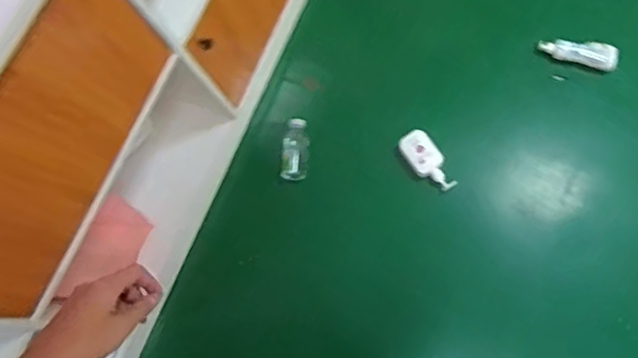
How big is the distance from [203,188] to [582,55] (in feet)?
4.021

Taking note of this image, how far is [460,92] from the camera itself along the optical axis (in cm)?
182.2

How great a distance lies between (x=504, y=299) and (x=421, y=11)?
3.314ft

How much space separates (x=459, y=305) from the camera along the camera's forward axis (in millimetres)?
1733

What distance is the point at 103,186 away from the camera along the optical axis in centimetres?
120.8

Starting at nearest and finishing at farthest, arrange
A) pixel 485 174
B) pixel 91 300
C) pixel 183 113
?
pixel 91 300 < pixel 183 113 < pixel 485 174

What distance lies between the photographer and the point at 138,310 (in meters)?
0.636

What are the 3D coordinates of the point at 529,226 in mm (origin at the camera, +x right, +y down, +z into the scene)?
(661, 150, 1626)

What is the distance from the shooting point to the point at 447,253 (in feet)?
5.858

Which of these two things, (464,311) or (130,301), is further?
(464,311)

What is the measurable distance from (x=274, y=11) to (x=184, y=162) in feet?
1.696

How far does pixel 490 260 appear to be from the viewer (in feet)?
5.569

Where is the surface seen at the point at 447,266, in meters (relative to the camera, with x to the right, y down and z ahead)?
(0.434, 0.293, 1.780)

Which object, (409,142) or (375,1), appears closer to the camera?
(409,142)

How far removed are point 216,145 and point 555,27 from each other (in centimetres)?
131.0

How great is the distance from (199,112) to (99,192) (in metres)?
0.457

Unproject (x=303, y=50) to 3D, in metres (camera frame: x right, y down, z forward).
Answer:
(-0.038, -0.433, 1.880)

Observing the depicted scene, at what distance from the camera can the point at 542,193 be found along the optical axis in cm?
160.2

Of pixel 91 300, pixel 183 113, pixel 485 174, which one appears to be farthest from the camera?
pixel 485 174

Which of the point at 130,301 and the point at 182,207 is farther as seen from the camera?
the point at 182,207

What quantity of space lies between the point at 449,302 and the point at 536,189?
469 mm

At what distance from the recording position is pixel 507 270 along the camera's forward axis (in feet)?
5.443

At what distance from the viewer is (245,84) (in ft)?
5.510
